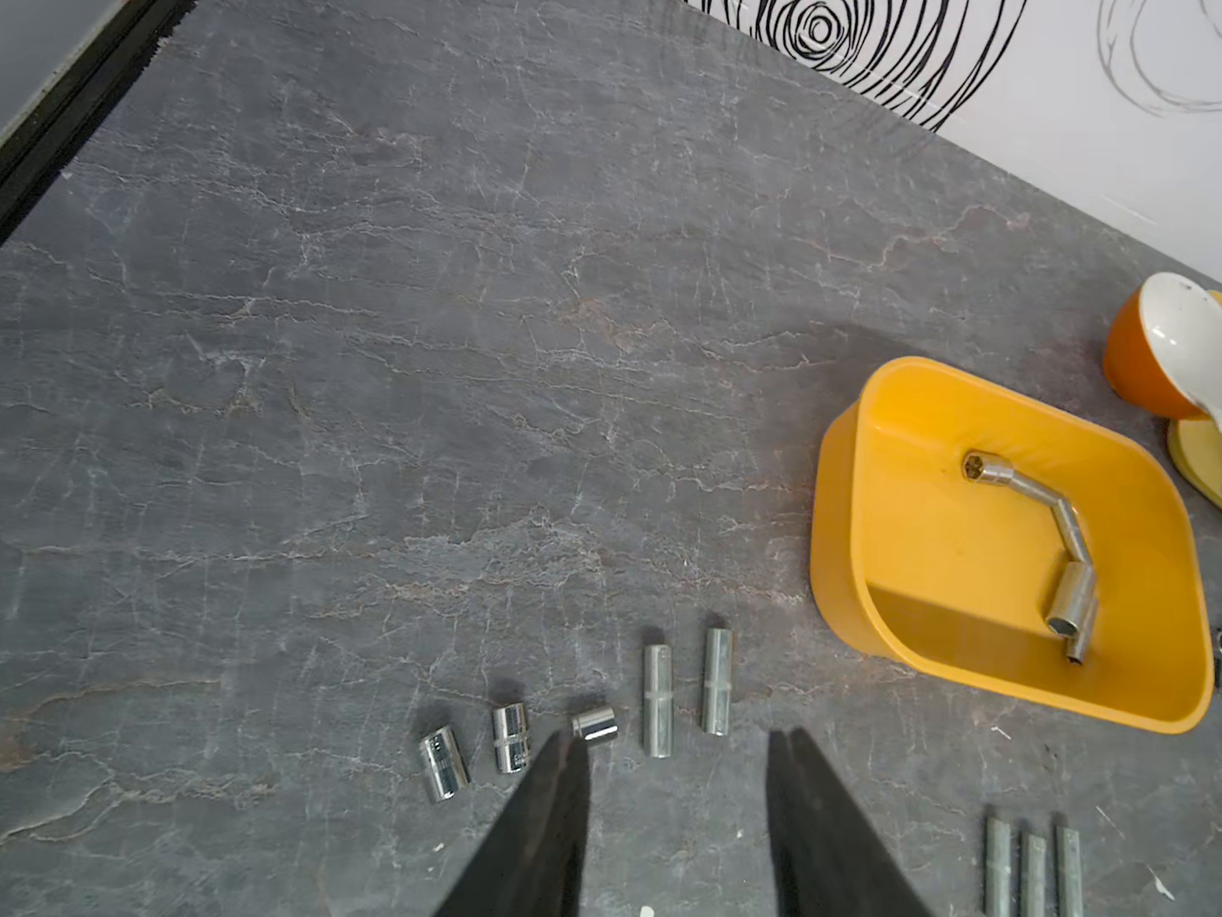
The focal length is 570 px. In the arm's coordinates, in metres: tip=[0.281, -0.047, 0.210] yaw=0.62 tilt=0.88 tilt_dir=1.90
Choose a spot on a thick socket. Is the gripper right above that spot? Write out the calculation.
Thick socket: pixel (439, 752)
Going straight down, the gripper lands at: (537, 695)
Error right in the image ≈ -0.041 m
Error up in the image ≈ -0.020 m
Image right, in the arm's axes = (cos(yaw), sin(yaw)) = (cos(0.62), sin(0.62)) = (0.814, 0.581)
Image up, in the arm's axes = (-sin(yaw), cos(yaw)) = (-0.581, 0.814)
Move = error right × image right + error up × image up = -0.041 × (0.814, 0.581) + (-0.020) × (-0.581, 0.814) = (-0.022, -0.040) m
Target = tip + move = (0.281, -0.047) + (-0.022, -0.040) = (0.259, -0.087) m
Length of the move = √((-0.022)² + (-0.040)²) = 0.046 m
Lined up (within 0.02 m)? 0.046 ≥ 0.02, so no
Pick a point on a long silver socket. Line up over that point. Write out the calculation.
Long silver socket: pixel (660, 667)
Going straight down, the gripper lands at: (537, 695)
Error right in the image ≈ 0.058 m
Error up in the image ≈ 0.011 m
Image right, in the arm's axes = (cos(yaw), sin(yaw)) = (cos(0.62), sin(0.62)) = (0.814, 0.581)
Image up, in the arm's axes = (-sin(yaw), cos(yaw)) = (-0.581, 0.814)
Move = error right × image right + error up × image up = 0.058 × (0.814, 0.581) + 0.011 × (-0.581, 0.814) = (0.041, 0.043) m
Target = tip + move = (0.281, -0.047) + (0.041, 0.043) = (0.322, -0.004) m
Length of the move = √(0.041² + 0.043²) = 0.059 m
Lined up before the move (within 0.02 m)? 0.059 ≥ 0.02, so no
